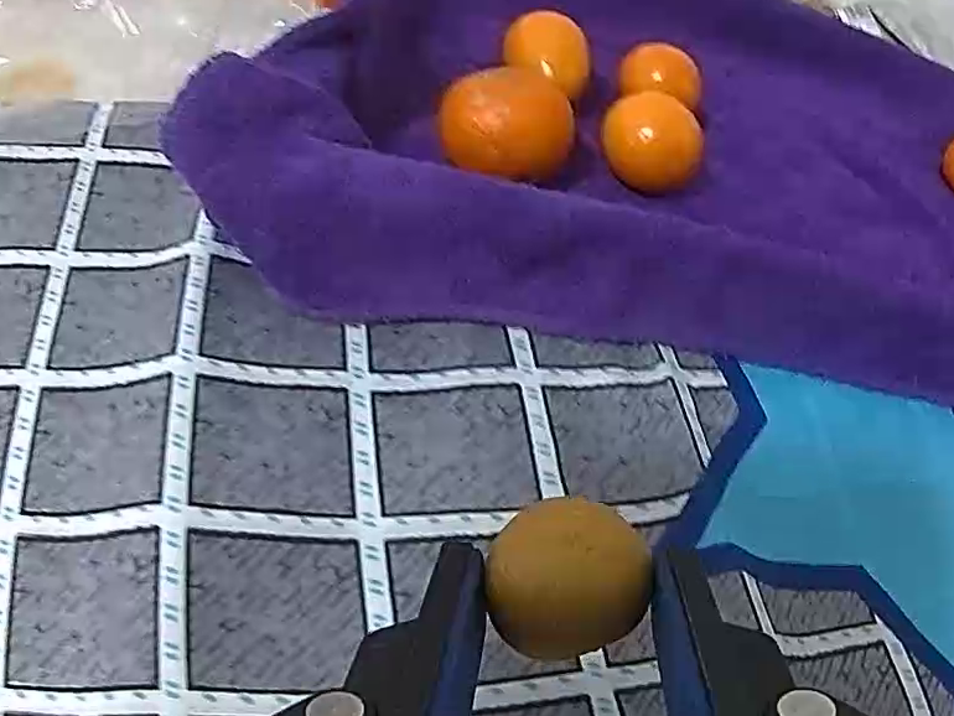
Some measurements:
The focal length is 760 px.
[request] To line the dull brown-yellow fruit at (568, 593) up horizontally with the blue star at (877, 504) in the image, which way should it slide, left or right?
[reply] Right.
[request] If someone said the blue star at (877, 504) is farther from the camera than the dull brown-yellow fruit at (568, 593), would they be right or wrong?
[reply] Right.
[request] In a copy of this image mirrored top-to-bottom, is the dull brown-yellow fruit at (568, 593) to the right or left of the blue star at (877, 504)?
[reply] Left.
